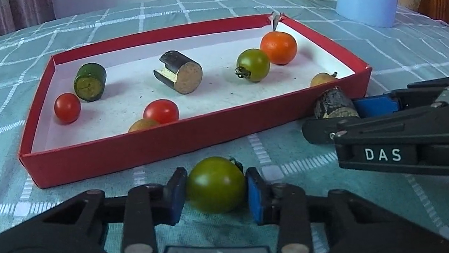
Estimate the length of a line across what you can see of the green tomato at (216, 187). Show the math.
True size: about 3.1 cm
Edge pixels: (216, 156), (216, 214)
Apparent size = 214 - 156 = 58 px
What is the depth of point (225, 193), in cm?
12.9
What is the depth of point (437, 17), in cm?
84.1
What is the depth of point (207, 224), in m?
0.140
